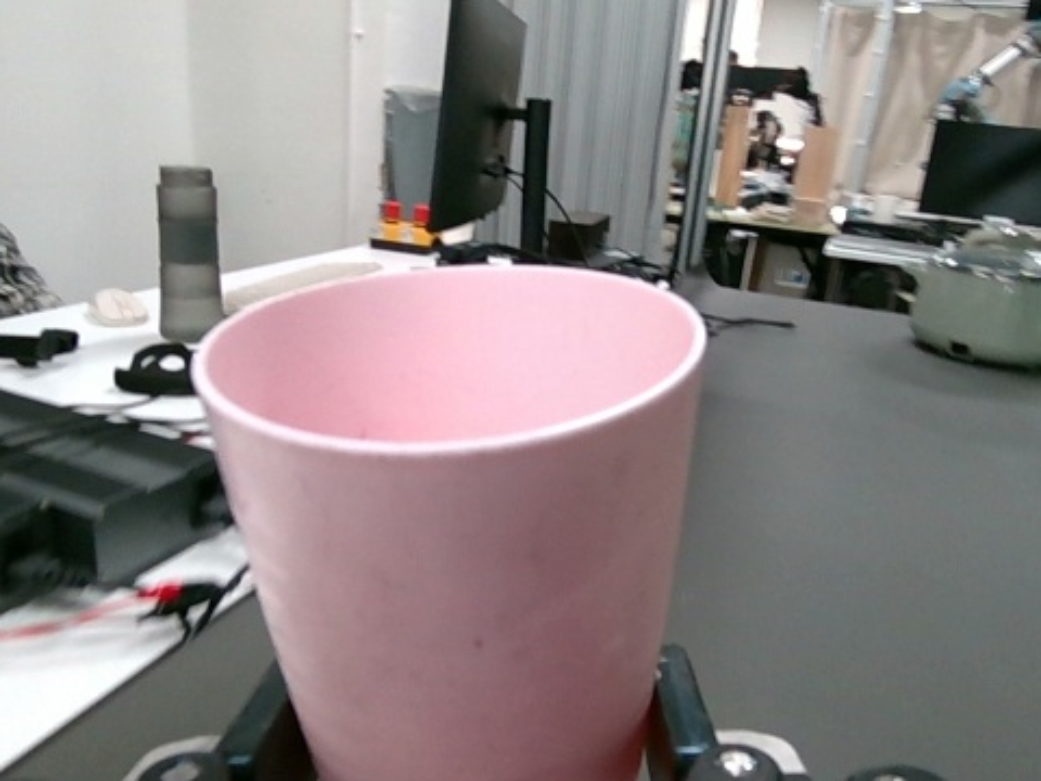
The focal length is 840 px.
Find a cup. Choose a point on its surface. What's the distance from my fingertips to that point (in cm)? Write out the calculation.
Where the fingertips would meet: pixel (485, 724), depth ~ 16.4 cm
Cup: pixel (515, 495), depth ~ 9.1 cm
Forward = object depth - fingertip depth = 9.1 - 16.4 = -7.3 cm
Right of the fingertips ~ 0.8 cm
Down from the fingertips ~ -5.3 cm
Total distance = sqrt(forward**2 + right**2 + down**2) = sqrt((-7.3)**2 + 0.8**2 + (-5.3)**2) = 9.1 cm
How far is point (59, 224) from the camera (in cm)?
230.2
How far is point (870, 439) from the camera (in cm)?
89.9
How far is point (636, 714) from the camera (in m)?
0.128
